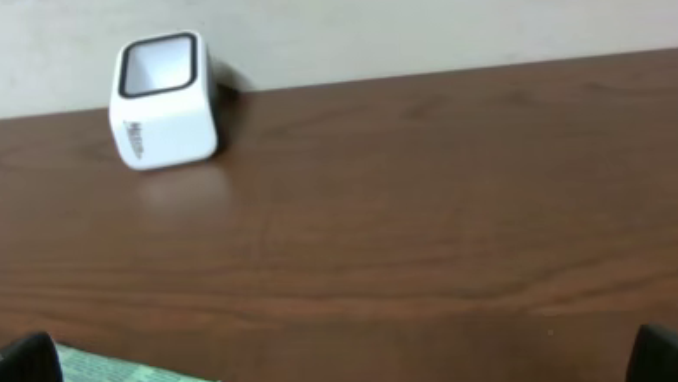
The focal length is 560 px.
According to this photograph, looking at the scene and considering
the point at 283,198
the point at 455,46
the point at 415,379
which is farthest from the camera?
the point at 455,46

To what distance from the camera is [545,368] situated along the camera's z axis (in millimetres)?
275

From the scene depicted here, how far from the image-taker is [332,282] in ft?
1.142

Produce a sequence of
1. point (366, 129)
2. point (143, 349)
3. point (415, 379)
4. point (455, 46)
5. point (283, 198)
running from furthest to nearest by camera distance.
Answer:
point (455, 46) > point (366, 129) > point (283, 198) > point (143, 349) > point (415, 379)

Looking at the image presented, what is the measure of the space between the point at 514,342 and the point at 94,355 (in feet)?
0.723

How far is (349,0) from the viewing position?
0.554 metres

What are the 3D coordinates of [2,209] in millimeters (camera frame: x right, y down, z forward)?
(-293, 16, 487)

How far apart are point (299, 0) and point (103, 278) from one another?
12.90 inches

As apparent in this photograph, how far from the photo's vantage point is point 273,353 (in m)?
0.309

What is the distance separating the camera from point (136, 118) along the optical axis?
472mm

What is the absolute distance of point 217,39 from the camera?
58.8 centimetres

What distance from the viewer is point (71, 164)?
1.769 ft

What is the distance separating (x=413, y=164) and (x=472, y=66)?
19.0 cm

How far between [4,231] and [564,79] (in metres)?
0.509

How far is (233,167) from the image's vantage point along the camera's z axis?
0.485m

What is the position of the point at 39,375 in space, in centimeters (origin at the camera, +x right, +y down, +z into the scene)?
(-4.7, 2.9, 8.7)

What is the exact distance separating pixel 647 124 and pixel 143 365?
40.2 cm

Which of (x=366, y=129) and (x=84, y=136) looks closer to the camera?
(x=366, y=129)

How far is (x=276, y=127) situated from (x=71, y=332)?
0.261 m

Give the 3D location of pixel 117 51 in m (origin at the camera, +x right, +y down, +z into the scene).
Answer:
(-0.241, -0.152, 0.606)

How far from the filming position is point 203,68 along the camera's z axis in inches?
19.63

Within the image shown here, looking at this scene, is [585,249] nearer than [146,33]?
Yes

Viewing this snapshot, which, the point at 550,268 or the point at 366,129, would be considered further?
the point at 366,129
